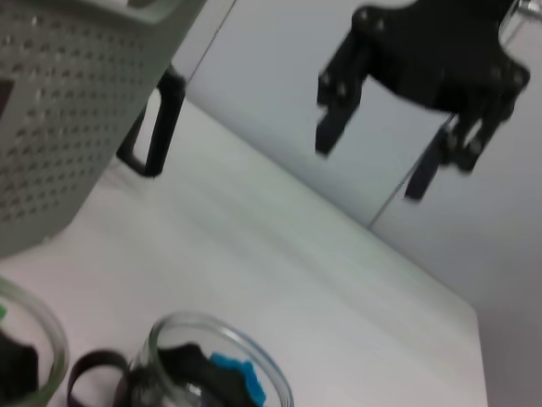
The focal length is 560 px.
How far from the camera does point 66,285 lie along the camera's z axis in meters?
0.328

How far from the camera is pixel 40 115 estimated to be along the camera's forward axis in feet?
0.816

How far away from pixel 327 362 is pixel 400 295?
0.278 meters

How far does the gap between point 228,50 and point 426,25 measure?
62.7cm

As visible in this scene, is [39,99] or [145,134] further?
[145,134]

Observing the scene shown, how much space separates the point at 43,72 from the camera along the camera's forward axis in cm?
23.1

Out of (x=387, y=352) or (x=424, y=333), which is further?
(x=424, y=333)

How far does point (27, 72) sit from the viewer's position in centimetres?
22.3

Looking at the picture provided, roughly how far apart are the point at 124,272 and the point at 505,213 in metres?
0.625

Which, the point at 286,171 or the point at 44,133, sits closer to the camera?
the point at 44,133

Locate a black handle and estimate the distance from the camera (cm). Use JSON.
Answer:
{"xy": [156, 129], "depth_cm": 47.2}

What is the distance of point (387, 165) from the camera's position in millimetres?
869

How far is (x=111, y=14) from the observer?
23.4 centimetres

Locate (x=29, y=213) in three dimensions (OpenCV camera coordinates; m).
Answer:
(-0.125, 0.005, 0.295)

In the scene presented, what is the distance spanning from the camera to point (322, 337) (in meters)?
0.462

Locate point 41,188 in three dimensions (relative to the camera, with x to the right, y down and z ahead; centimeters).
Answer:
(-11.7, -0.8, 28.9)

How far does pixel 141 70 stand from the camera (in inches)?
12.01

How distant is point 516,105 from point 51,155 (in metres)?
0.699
